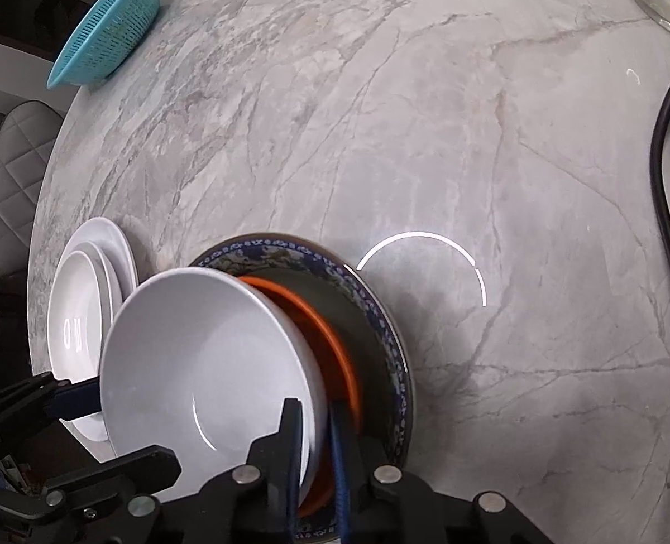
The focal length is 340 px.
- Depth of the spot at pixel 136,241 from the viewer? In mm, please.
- Close to 272 mm.
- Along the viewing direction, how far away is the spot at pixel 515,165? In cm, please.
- I'd estimate 15.5 cm.
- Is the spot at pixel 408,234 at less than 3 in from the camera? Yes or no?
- No.
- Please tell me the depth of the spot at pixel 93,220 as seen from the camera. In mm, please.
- It's about 272 mm away.
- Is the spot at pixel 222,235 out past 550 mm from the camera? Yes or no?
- No.
